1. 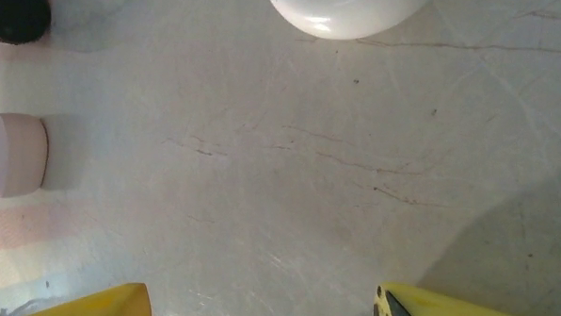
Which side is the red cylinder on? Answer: left
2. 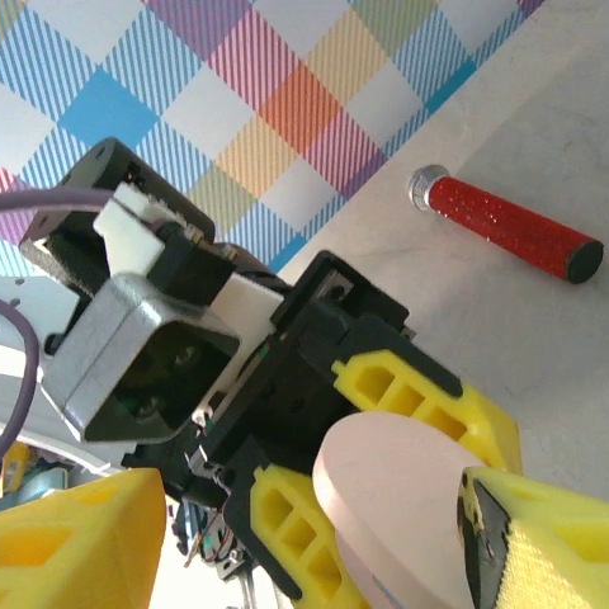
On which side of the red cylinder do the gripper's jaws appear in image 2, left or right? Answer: left
